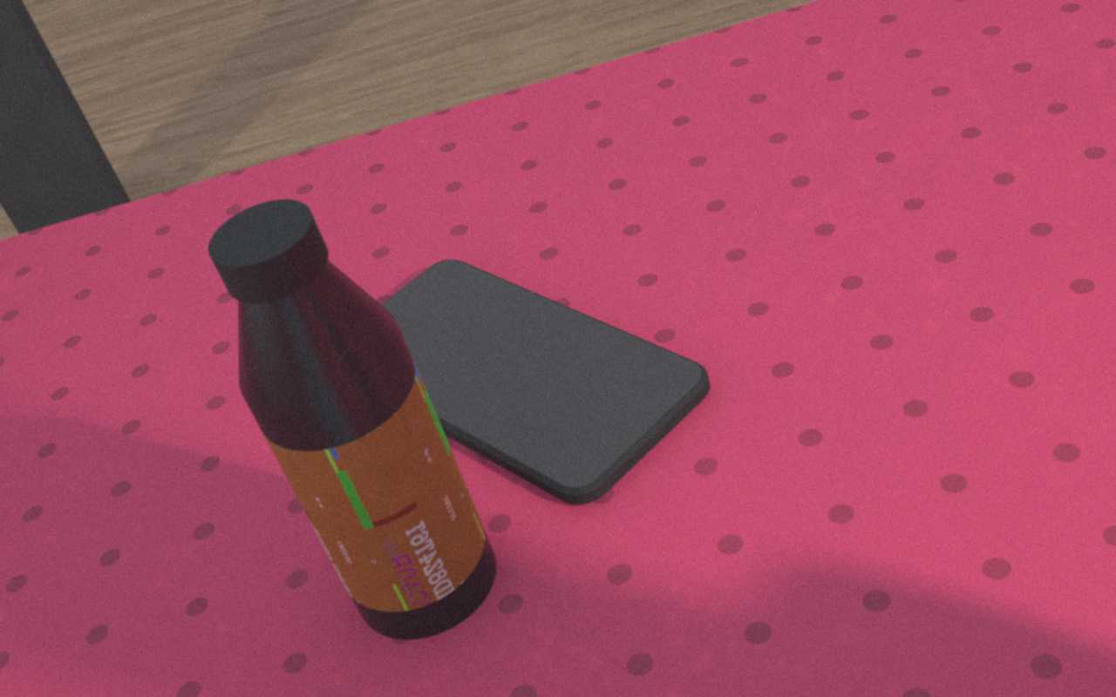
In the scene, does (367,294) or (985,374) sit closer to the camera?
(367,294)

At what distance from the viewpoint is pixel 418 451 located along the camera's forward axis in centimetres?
41.7

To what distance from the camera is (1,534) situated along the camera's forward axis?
0.55m

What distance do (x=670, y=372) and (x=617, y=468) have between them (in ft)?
0.16

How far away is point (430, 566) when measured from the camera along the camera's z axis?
0.44 meters

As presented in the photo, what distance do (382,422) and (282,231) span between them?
6.3 centimetres

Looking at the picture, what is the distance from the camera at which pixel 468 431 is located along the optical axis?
51.4 cm

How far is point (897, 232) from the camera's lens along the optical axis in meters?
0.55

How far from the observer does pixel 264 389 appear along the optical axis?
0.39 meters

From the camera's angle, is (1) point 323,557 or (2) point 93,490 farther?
(2) point 93,490

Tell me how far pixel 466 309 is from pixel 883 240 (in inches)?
6.67

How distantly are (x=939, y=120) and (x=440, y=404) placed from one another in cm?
25.2

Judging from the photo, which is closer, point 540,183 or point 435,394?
point 435,394

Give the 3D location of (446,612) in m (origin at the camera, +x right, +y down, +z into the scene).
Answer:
(-0.036, 0.085, 0.451)

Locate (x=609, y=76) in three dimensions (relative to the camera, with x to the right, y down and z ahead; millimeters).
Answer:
(26, -137, 702)

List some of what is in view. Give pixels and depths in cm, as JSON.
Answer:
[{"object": "bottle", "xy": [351, 426], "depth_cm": 39.7}]

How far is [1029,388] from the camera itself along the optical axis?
1.551 ft

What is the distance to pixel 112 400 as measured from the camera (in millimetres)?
599
